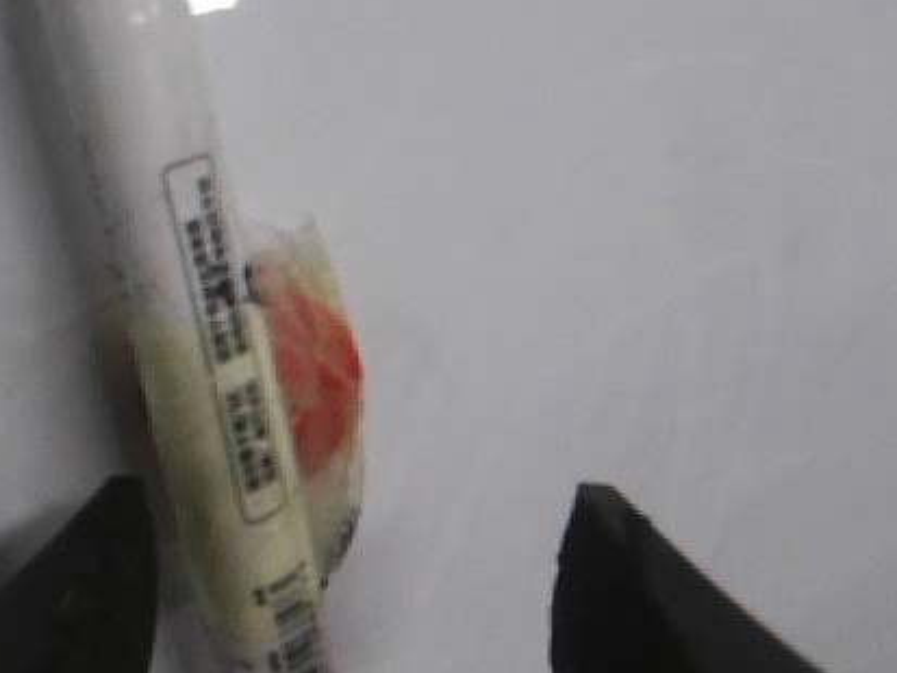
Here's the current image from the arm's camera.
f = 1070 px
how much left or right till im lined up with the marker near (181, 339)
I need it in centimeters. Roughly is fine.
Maybe 2cm to the left.
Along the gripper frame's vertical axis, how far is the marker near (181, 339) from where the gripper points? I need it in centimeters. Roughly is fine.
The gripper should go 2cm up.
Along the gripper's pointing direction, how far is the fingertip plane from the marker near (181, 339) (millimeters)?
8mm or so.
